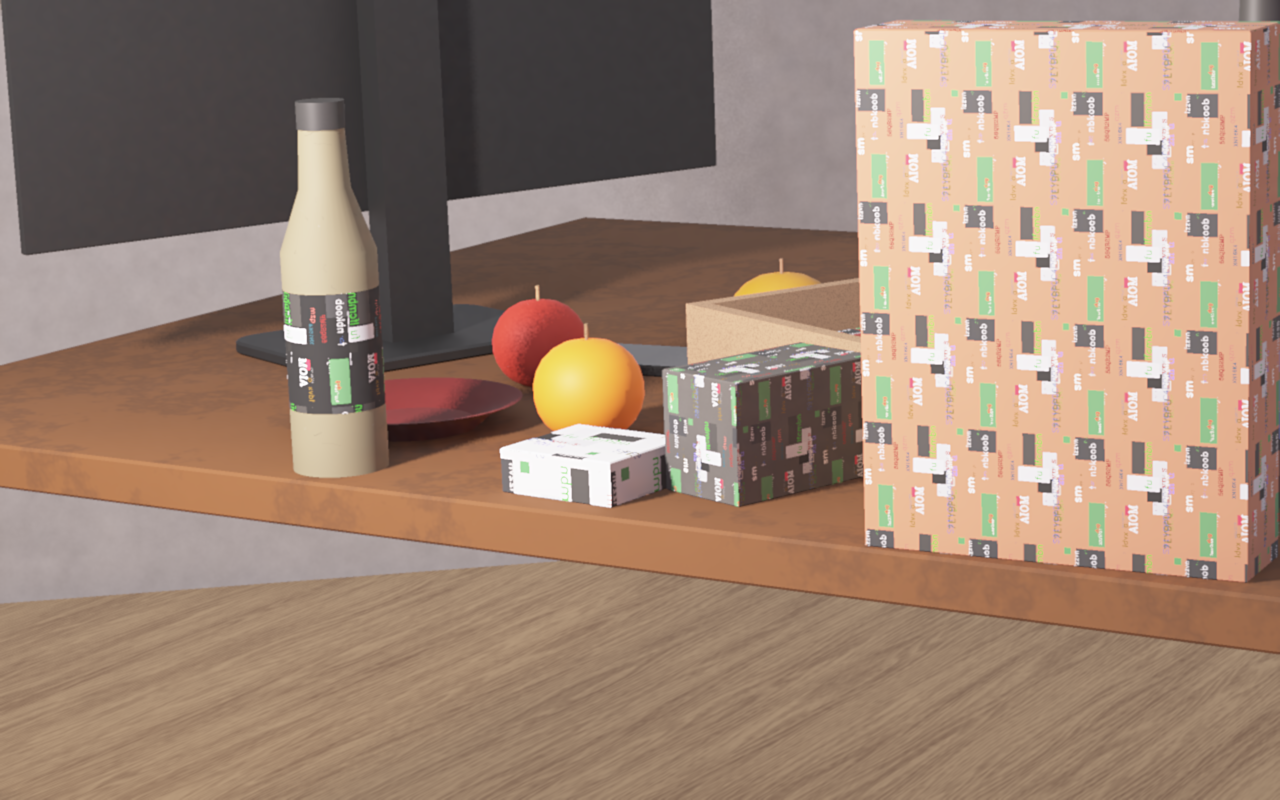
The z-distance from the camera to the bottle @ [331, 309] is 1.77 metres.
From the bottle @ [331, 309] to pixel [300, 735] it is 2.27 metres.
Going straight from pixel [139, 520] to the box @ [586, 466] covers 3.12 metres.
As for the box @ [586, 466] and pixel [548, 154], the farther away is pixel [548, 154].
